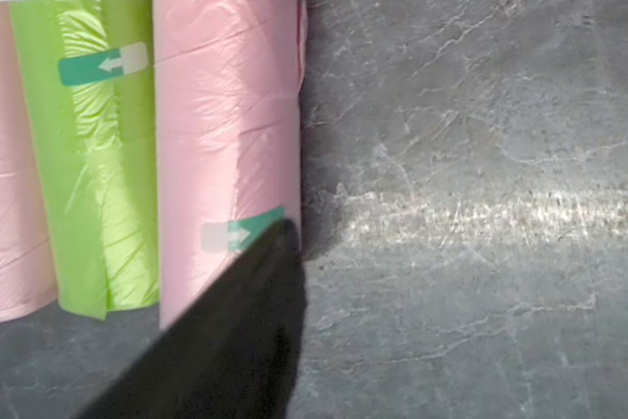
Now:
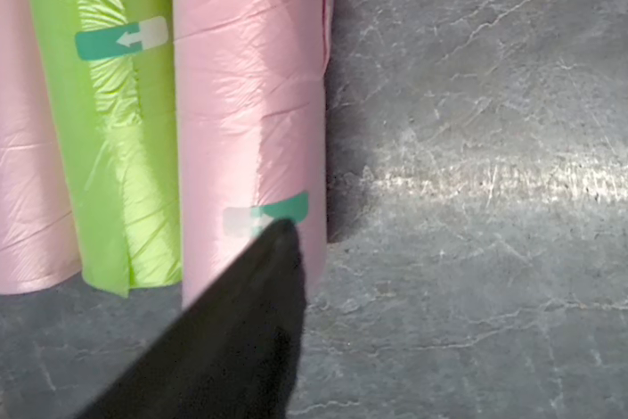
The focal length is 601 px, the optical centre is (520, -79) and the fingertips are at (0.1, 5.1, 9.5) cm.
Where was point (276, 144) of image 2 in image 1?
[253, 160]
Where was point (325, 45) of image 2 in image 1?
[300, 65]
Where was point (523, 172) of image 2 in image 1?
[489, 180]
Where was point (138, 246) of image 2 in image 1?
[116, 268]
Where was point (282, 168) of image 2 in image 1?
[259, 183]
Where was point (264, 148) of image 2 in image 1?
[241, 163]
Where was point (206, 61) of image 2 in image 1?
[185, 82]
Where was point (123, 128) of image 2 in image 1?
[103, 151]
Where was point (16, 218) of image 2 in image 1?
out of view
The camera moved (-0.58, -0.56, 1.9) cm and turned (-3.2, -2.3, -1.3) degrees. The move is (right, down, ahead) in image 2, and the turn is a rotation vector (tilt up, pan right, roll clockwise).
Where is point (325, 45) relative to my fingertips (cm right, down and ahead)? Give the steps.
Same point in image 1: (300, 65)
Lens distortion: small, but non-square pixels can throw off triangulation
Estimated depth ≈ 22.7 cm
Right of the camera ≈ -7.4 cm
Down from the camera ≈ 4.4 cm
Offset = (right, down, depth) - fingertips = (-7.4, 4.4, 22.7) - (0.1, 5.1, 9.5) = (-7.5, -0.7, 13.2) cm
Between the fingers? no
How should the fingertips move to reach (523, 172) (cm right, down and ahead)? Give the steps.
Same point in image 1: (489, 180)
Lens distortion: small
Corrected for the turn = (489, 180) rotated by (3.2, 2.3, 1.3) degrees = (508, 140)
Disparity in y = 140 - 172 = -32 px
Pixels from centre = 140 - (-79) = 219 px
Depth = (focal length * move down - pixels from centre * move ahead) / disparity = (601 * (-0.56) - 219 * 1.9) / (-32) = (-336.56 - 416.1) / (-32) = -752.66 / (-32) = 23.5 cm
Right of the camera ≈ 0.1 cm
Down from the camera ≈ 9.2 cm
Offset = (right, down, depth) - fingertips = (0.1, 9.2, 23.5) - (0.1, 5.1, 9.5) = (0.0, 4.1, 14.0) cm
Between the fingers? no
